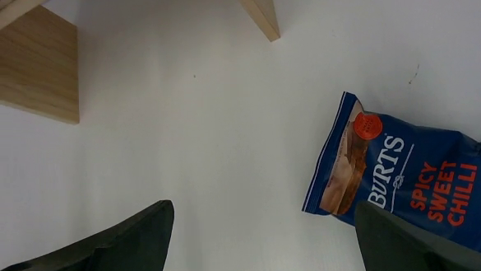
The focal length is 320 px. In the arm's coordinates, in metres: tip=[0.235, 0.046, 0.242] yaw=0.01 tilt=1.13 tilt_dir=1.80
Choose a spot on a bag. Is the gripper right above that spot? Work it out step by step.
Bag: pixel (454, 185)
Going straight down, the gripper lands at: (352, 223)
Offset right in the image ≈ 0.099 m
Offset up in the image ≈ 0.030 m
Image right, in the arm's axes = (cos(yaw), sin(yaw)) = (cos(0.01), sin(0.01)) = (1.000, 0.010)
Image up, in the arm's axes = (-sin(yaw), cos(yaw)) = (-0.010, 1.000)
Move = offset right × image right + offset up × image up = 0.099 × (1.000, 0.010) + 0.030 × (-0.010, 1.000) = (0.099, 0.031) m
New position = tip + move = (0.235, 0.046) + (0.099, 0.031) = (0.334, 0.077) m
Length of the move = √(0.099² + 0.031²) = 0.104 m
Lined up (within 0.02 m)? 0.104 ≥ 0.02, so no
